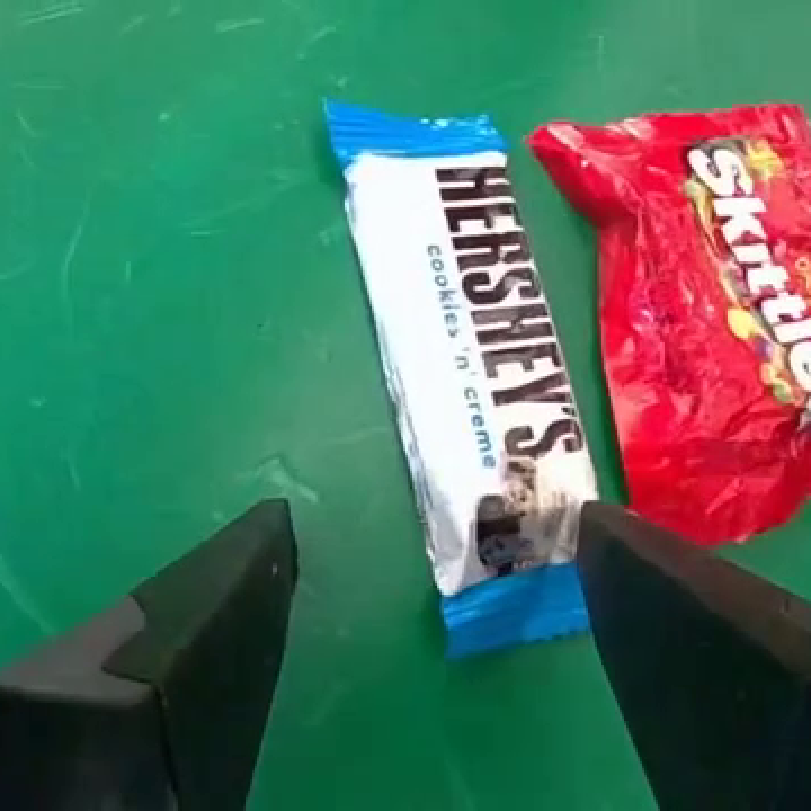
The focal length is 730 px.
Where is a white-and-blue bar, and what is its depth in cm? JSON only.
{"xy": [474, 372], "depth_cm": 11.3}
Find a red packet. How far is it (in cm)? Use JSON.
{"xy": [744, 316], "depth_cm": 12.5}
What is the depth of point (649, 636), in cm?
8.4
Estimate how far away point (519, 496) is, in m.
0.110
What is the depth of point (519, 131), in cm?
13.3
